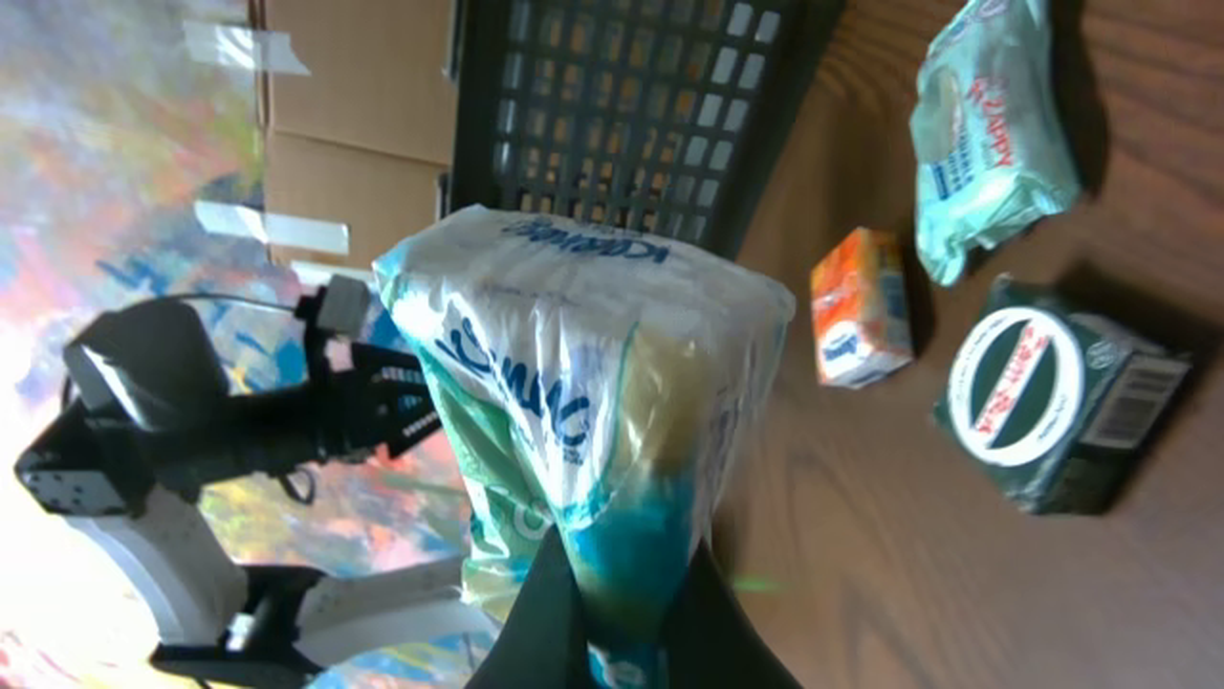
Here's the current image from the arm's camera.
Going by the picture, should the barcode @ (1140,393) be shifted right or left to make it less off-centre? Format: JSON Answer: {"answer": "left"}
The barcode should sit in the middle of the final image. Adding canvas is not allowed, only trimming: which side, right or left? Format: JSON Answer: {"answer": "left"}
